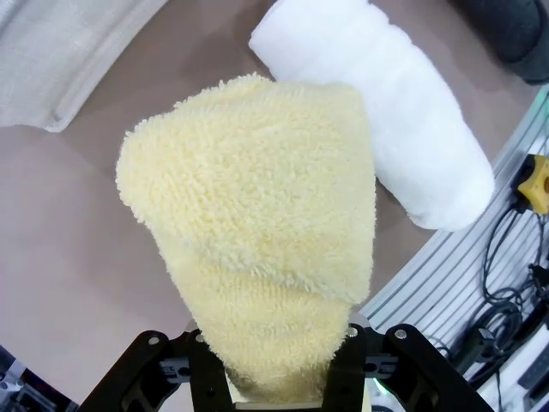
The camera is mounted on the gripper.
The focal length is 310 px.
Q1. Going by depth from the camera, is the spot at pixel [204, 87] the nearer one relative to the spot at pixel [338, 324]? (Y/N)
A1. N

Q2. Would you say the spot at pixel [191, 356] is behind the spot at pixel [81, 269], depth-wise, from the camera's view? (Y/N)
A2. N

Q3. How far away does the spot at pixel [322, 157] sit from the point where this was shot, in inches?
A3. Roughly 2.7 inches.

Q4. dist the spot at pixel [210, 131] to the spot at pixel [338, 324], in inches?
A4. Just about 2.6 inches.

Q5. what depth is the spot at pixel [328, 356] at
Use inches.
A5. It's roughly 3.6 inches from the lens.

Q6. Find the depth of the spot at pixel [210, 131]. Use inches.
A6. 2.7 inches or so.

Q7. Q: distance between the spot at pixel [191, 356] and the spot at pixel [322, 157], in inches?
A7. About 3.0 inches, straight-line.

